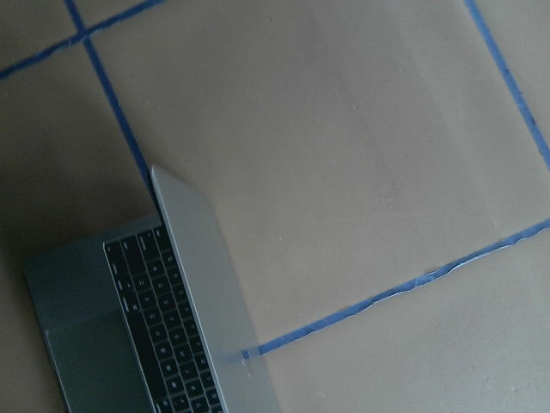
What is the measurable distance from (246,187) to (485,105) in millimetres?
269

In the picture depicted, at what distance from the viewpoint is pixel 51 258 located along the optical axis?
0.43m

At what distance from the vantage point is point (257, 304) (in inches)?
16.83

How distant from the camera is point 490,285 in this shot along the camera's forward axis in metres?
0.42

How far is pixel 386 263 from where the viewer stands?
1.386ft

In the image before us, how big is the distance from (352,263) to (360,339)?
80 mm

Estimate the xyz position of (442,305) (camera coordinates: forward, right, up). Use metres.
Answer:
(0.418, 0.174, -0.101)

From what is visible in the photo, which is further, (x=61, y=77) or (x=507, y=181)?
(x=61, y=77)

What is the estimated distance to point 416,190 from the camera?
42.4cm

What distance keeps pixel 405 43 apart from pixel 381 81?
0.158 feet

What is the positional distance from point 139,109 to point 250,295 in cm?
23.7

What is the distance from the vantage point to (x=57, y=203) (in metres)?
0.44

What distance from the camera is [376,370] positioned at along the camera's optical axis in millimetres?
419

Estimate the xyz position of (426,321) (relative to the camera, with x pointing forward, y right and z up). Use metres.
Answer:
(0.418, 0.158, -0.118)

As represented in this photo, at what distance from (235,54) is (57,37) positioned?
0.20m

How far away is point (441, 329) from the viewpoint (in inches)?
16.43

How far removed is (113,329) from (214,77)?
0.962 ft

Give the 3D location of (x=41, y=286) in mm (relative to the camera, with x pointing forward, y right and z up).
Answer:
(435, -255, -84)

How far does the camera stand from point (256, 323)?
1.400 feet
